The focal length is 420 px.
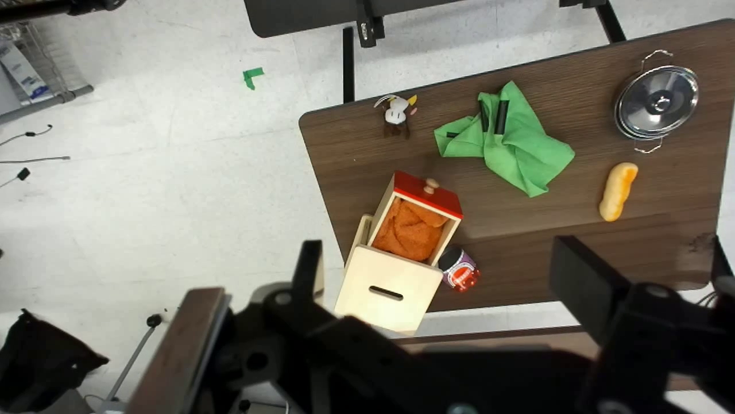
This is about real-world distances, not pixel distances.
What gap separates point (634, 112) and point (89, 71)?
5.449 feet

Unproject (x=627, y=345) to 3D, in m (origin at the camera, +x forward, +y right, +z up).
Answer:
(0.085, 0.052, -0.028)

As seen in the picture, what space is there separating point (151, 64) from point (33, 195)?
35.01 inches

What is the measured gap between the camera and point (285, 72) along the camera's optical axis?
1399mm

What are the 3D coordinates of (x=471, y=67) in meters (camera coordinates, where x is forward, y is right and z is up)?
(1.306, 0.316, 0.437)

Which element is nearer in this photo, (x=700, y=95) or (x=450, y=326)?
(x=700, y=95)

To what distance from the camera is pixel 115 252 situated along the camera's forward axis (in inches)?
74.90

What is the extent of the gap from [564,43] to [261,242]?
4.287 feet

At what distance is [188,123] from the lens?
1.534 metres

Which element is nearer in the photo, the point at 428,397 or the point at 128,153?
the point at 428,397

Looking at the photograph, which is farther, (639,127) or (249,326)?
(639,127)

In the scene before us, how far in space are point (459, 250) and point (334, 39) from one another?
876 millimetres

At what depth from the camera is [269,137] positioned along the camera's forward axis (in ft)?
4.984

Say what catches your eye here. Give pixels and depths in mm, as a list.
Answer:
- green cloth (526, 146): 625 mm

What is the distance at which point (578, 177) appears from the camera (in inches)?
26.56

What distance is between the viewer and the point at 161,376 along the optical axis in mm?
81

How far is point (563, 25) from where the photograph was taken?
1212 mm

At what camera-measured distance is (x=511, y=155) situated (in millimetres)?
649
